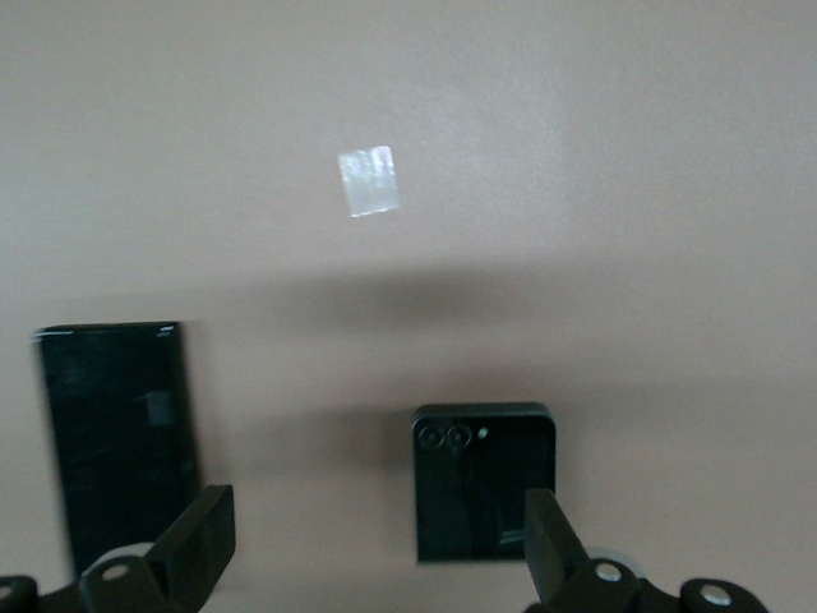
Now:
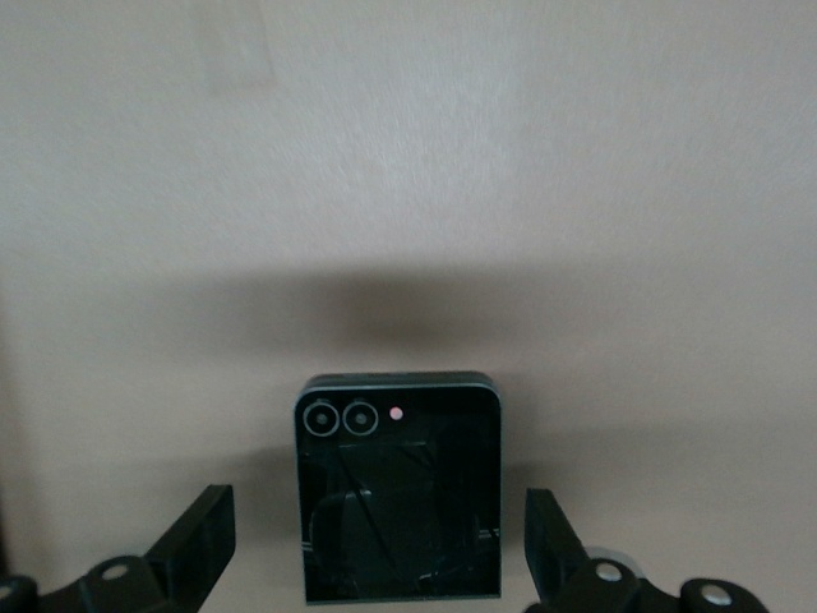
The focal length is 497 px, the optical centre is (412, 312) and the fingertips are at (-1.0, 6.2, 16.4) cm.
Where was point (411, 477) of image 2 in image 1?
[494, 474]
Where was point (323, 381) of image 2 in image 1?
[430, 409]
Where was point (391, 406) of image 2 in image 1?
[479, 428]
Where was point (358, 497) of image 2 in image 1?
[457, 489]
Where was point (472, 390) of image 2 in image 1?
[536, 418]
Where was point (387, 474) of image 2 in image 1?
[477, 473]
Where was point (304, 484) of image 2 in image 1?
[419, 479]
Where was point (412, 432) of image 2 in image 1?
[494, 444]
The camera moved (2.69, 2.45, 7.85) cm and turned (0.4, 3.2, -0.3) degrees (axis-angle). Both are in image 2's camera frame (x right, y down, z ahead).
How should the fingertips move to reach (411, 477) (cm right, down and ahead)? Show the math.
Match in image 1: (494, 474)
Lens distortion: small
Without the rotation = (494, 474) rotated by (-0.4, -3.2, 0.3) degrees = (465, 477)
Disparity in x = 465 − 411 = 54 px
Pixels from centre = 465 − 412 = 53 px
Depth = (focal length × move right − pixels from centre × move ahead) ÷ disparity = (497 × 2.69 − 53 × 7.85) ÷ 54 = (1336.93 − 416.05) ÷ 54 = 920.88 ÷ 54 = 17.1 cm
Right of the camera = (x − centre x) × depth ÷ focal length = (411 − 412) × 17.1 ÷ 497 = 0.0 cm
Down from the camera = (y − centre y) × depth ÷ focal length = (477 − 312) × 17.1 ÷ 497 = 5.7 cm
Offset = (right, down, depth) − fingertips = (0.0, 5.7, 17.1) − (-1.0, 6.2, 16.4) = (1.0, -0.5, 0.7) cm
Is that point where the fingertips would close? maybe
